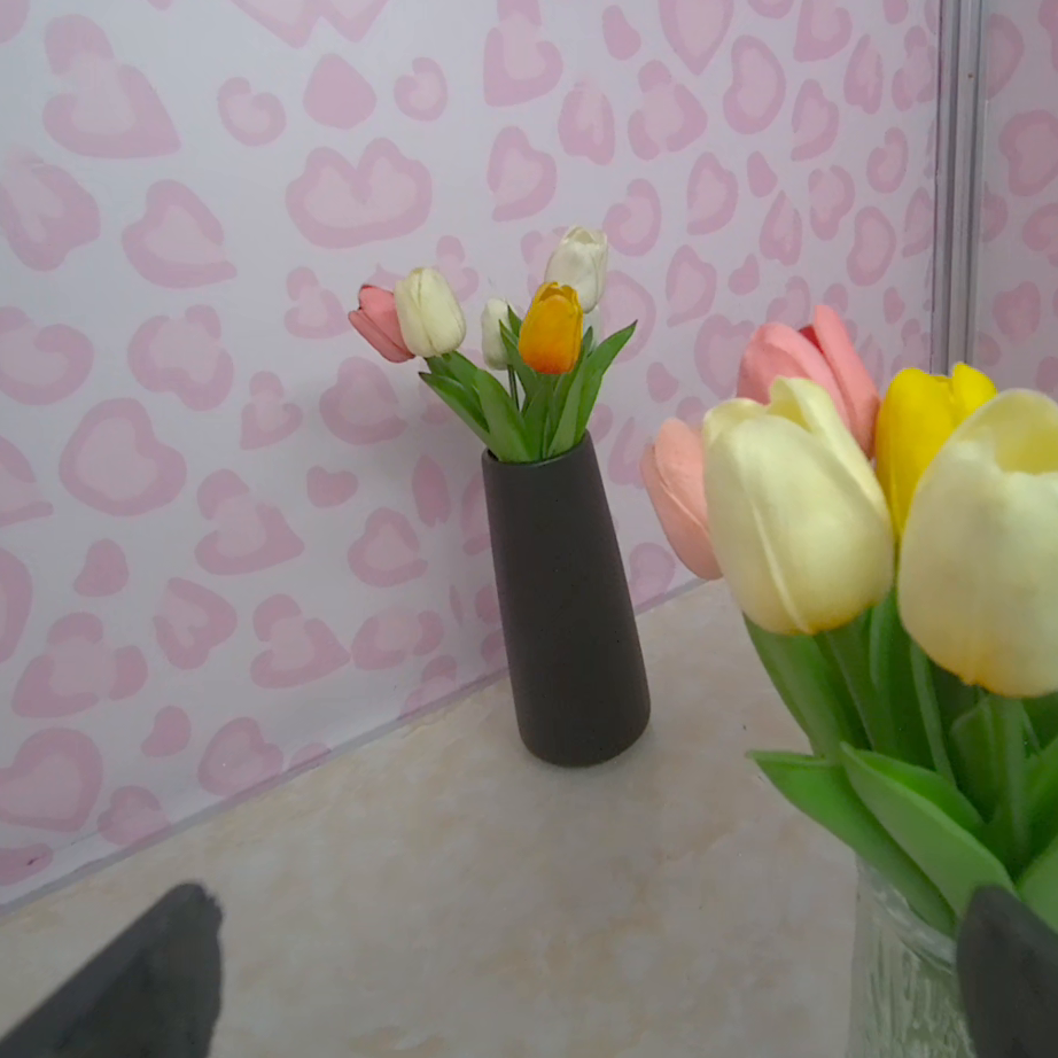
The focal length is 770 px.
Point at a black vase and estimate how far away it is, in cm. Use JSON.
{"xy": [558, 562], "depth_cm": 48.1}
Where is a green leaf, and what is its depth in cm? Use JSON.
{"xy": [810, 783], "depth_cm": 15.1}
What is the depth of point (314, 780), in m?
0.566
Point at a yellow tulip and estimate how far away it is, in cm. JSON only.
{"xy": [1025, 549], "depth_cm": 10.6}
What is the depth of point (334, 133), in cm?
52.2
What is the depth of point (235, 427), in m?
0.533
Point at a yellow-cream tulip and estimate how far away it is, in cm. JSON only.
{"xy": [795, 500], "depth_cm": 13.2}
